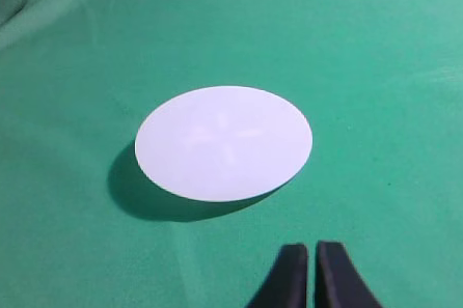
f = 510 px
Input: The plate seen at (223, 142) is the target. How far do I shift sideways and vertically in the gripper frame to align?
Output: 5.8 centimetres to the left; 4.7 centimetres down
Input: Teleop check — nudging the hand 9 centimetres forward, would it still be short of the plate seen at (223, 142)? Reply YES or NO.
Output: YES
